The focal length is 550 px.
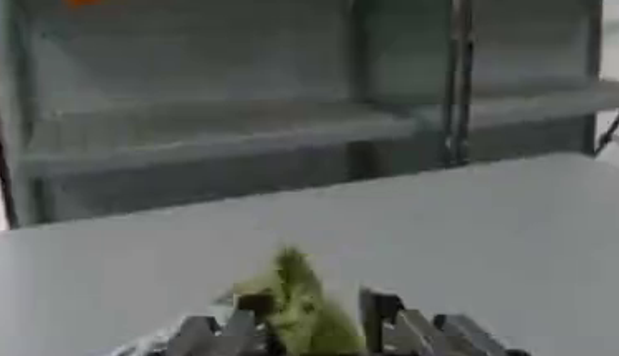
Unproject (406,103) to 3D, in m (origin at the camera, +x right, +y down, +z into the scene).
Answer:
(0.262, -0.204, 1.505)

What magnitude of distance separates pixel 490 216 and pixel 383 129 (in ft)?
2.46

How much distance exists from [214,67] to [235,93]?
96 mm

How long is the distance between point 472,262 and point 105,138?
0.94 m

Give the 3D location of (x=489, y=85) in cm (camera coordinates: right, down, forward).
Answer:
(58.2, -30.2, 179.8)

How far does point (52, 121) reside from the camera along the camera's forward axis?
1317mm

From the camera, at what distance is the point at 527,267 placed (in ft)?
1.58

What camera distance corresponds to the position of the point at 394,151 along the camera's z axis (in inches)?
66.53

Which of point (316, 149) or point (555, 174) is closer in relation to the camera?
point (555, 174)

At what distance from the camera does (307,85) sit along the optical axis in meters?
1.60

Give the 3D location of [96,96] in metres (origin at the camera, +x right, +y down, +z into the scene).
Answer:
(-0.553, -0.210, 1.391)

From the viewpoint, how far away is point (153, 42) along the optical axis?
1.41 m

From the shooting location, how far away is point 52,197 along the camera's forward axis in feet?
4.57

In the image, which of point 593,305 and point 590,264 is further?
point 590,264

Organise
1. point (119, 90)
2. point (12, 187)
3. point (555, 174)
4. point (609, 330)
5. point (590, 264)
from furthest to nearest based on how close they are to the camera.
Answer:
point (119, 90)
point (12, 187)
point (555, 174)
point (590, 264)
point (609, 330)

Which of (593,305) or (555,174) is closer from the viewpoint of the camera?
(593,305)

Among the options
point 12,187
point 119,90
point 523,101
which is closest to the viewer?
point 12,187

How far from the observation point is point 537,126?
1.87 metres

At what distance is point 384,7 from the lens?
1.57 metres

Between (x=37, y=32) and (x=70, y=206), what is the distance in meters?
0.45

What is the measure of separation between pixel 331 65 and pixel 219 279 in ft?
4.04

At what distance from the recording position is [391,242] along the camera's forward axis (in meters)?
0.53

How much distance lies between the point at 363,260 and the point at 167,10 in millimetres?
1114
